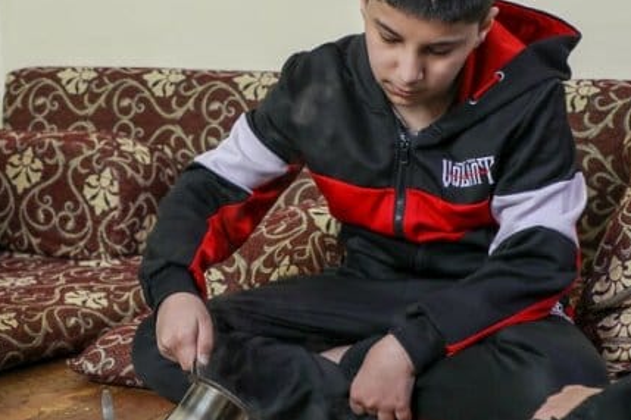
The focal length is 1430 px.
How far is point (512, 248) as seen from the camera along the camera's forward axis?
92.0 inches

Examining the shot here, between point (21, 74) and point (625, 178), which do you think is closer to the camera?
point (625, 178)

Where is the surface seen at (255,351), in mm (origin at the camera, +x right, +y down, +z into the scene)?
(-104, 243, 2459)

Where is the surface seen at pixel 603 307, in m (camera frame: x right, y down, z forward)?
(0.51, 0.17, 2.62)

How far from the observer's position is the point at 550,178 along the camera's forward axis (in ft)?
7.74

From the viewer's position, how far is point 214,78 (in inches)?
141

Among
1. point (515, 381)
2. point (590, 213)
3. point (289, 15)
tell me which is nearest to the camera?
point (515, 381)

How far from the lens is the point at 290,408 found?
2418mm

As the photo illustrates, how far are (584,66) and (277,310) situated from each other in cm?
106

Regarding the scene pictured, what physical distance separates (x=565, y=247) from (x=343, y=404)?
1.47ft

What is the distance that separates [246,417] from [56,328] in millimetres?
1117

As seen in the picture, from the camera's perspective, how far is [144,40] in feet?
12.7

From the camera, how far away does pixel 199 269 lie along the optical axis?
2.46 m

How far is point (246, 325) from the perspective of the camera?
2.56 meters

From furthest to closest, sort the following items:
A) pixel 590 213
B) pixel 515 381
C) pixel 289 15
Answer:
pixel 289 15
pixel 590 213
pixel 515 381

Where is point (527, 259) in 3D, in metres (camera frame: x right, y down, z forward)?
(0.34, 0.08, 2.33)

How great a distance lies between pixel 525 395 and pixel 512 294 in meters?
0.16

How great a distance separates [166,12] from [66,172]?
61 centimetres

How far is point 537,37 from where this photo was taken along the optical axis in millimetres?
2535

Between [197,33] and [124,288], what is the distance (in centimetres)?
92

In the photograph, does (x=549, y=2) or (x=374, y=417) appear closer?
(x=374, y=417)

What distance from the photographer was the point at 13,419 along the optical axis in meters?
2.57

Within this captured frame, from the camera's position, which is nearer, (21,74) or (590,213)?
(590,213)
